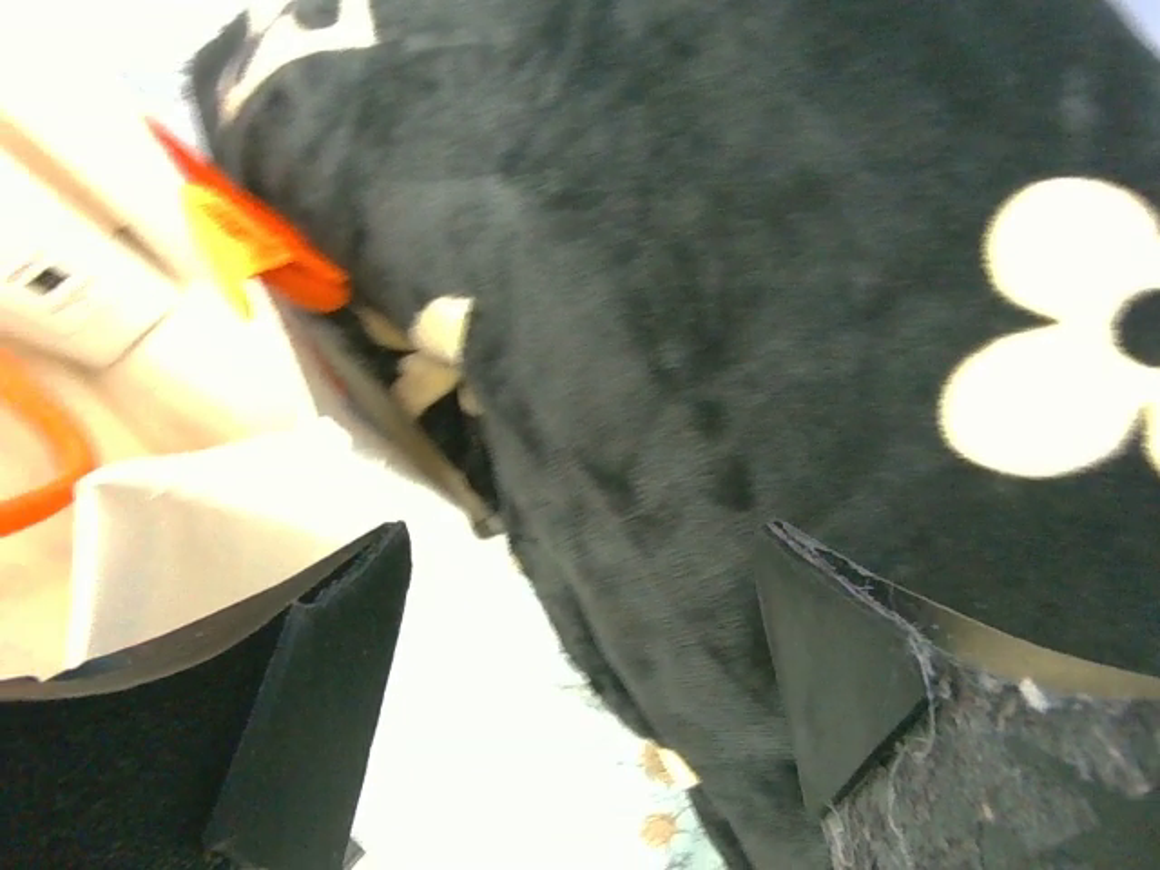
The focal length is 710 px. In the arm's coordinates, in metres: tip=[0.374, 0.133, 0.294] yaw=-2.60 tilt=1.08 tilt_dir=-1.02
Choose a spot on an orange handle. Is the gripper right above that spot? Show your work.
Orange handle: at (22, 394)
Where the gripper would land: (591, 561)
Offset right in the image ≈ -0.256 m
Offset up in the image ≈ 0.075 m
Image right, in the arm's axes = (cos(yaw), sin(yaw)) = (cos(-2.60), sin(-2.60)) = (-0.857, -0.516)
Image up, in the arm's axes = (-sin(yaw), cos(yaw)) = (0.516, -0.857)
Move = offset right · image right + offset up · image up = -0.256 · (-0.857, -0.516) + 0.075 · (0.516, -0.857) = (0.258, 0.068) m
Target = tip + move = (0.374, 0.133) + (0.258, 0.068) = (0.632, 0.201) m
Distance to move = √(0.258² + 0.068²) = 0.267 m
Lined up (within 0.02 m)? 0.267 ≥ 0.02, so no
